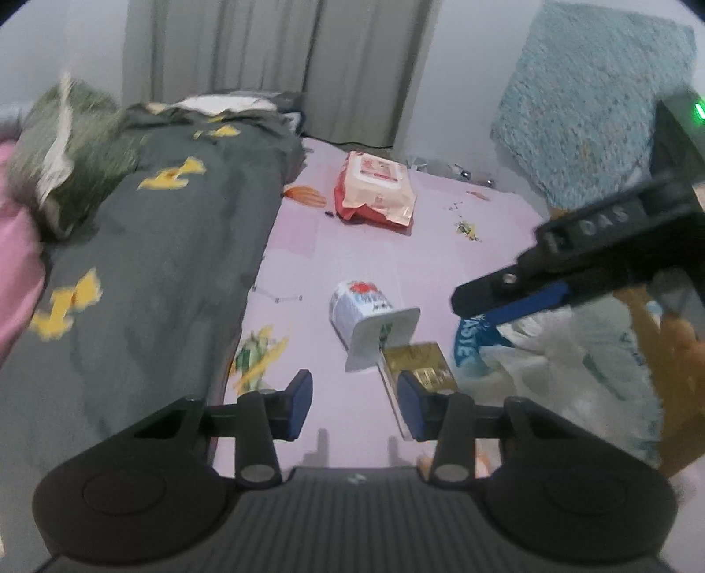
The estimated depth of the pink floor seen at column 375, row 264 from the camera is 0.39 metres.
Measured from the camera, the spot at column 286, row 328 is 0.28 metres away.
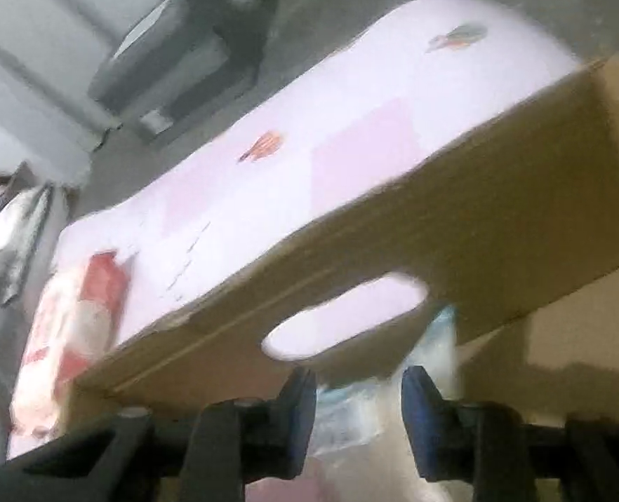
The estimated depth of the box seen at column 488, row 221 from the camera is 0.16 metres.
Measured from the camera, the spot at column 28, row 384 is 0.42 metres away.
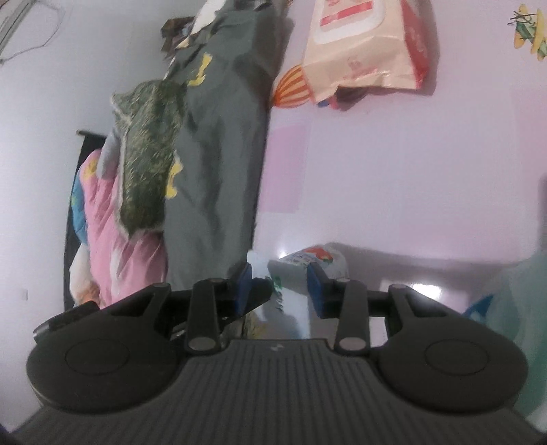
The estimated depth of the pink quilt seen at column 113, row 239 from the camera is 0.48 metres.
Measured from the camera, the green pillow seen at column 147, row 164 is 0.43 metres away.
